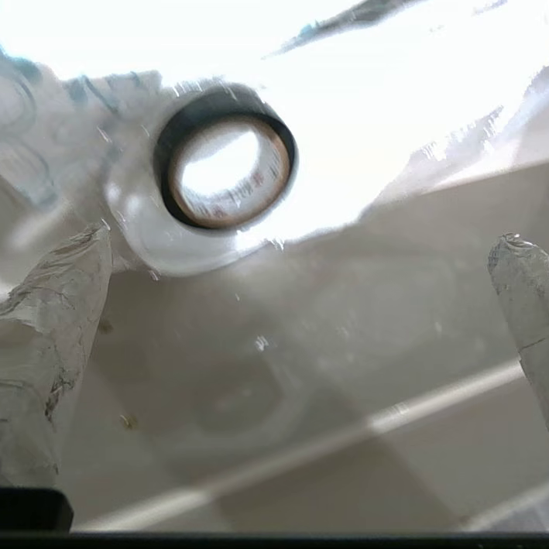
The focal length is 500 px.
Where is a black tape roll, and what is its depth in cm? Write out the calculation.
Pixel: (231, 103)
Endpoints: (164, 204), (279, 118)
Apparent size = √((279 - 164)² + (204 - 118)²) = 144 px
Physical size ≈ 6.2 cm
Distance = focal length · physical size / apparent size = 500 · 6.2 / 144 = 21.5 cm
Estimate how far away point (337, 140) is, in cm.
25.9
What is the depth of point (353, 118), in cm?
25.4
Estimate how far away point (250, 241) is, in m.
0.295
